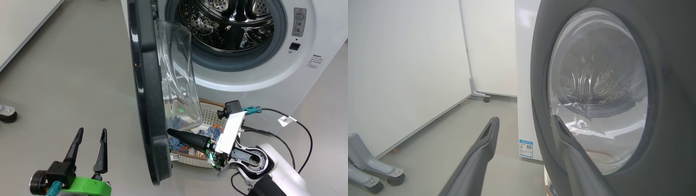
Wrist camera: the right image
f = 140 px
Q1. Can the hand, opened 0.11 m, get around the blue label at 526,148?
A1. Yes

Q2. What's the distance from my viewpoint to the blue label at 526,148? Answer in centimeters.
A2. From the lens, the blue label at 526,148 is about 62.6 cm away.

